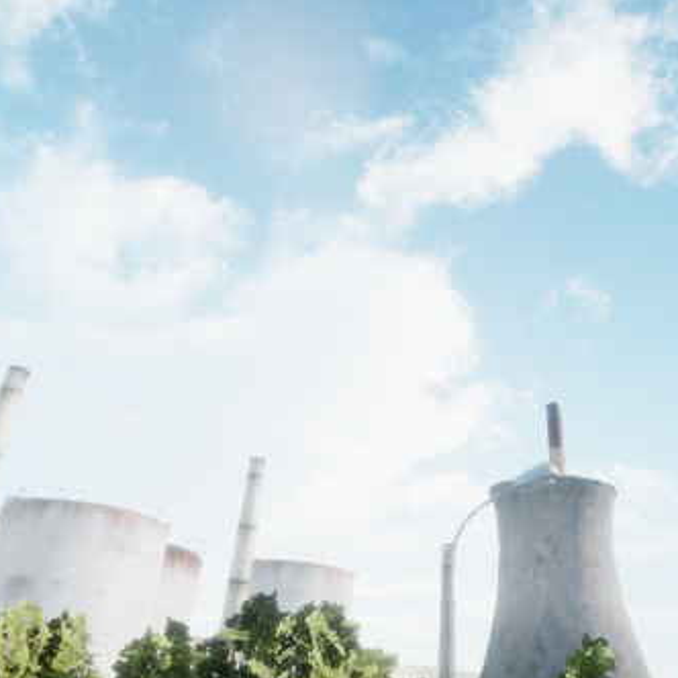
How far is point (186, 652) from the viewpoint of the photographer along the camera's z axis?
80.1 ft

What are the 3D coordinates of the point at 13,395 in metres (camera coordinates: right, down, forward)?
(-23.55, 4.16, 49.16)

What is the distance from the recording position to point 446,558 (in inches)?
520

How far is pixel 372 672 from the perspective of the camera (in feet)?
91.0

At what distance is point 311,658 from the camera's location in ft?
87.2

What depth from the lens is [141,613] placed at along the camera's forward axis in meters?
51.8

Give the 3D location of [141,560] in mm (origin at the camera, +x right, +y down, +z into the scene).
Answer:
(-15006, 17190, 52204)

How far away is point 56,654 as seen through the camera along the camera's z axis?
18670mm

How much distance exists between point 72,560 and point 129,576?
4.43 meters

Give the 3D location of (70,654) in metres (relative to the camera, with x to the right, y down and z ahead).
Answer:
(-7.70, 9.17, 19.83)

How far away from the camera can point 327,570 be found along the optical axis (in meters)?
67.6

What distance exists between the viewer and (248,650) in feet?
91.5

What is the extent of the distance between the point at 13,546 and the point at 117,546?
7195mm

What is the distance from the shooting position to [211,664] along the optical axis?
26.1 m
